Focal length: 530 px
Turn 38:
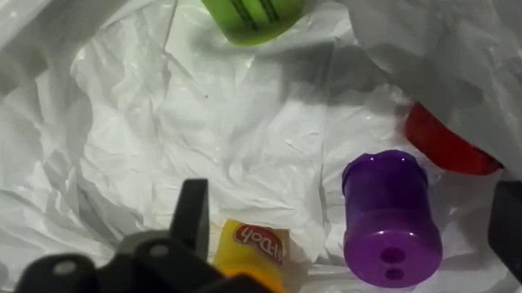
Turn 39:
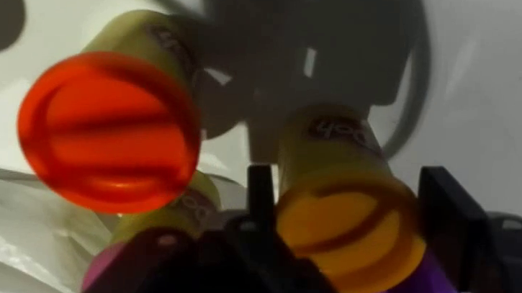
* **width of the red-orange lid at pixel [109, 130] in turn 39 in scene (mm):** 50
